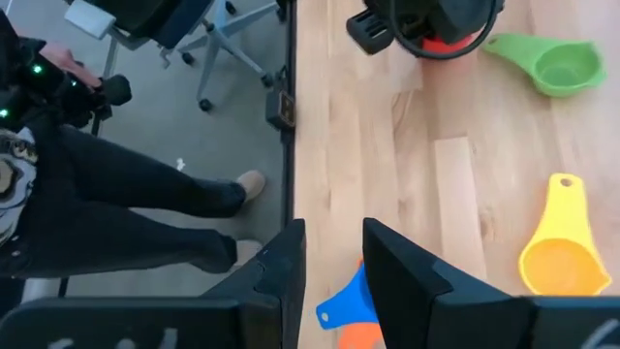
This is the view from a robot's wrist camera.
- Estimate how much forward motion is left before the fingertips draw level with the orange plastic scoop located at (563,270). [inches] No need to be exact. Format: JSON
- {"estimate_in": 6}
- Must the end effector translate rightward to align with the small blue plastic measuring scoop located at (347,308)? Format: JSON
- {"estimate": true}
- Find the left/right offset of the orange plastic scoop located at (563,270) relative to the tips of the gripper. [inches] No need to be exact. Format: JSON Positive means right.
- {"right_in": 10}
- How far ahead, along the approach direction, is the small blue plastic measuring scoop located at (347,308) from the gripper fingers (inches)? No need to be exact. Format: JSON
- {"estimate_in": 7}
